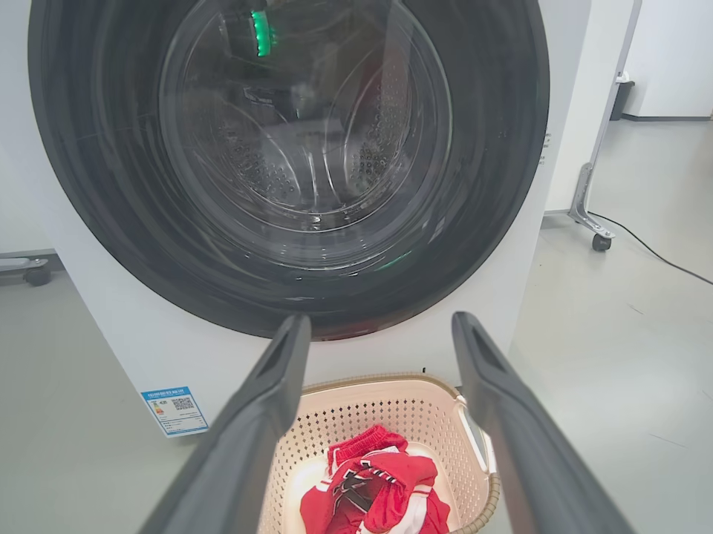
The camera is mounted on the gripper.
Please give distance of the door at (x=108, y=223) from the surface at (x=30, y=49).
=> 15.4 centimetres
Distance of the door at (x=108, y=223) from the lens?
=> 37.4 centimetres
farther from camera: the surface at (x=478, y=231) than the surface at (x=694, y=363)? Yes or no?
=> No
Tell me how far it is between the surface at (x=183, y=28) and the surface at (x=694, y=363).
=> 99.1 centimetres
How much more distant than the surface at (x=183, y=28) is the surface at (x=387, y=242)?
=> 10.2 centimetres
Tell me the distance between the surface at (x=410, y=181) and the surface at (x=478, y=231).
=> 9.8 centimetres
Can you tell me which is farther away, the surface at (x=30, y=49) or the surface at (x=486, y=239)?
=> The surface at (x=486, y=239)
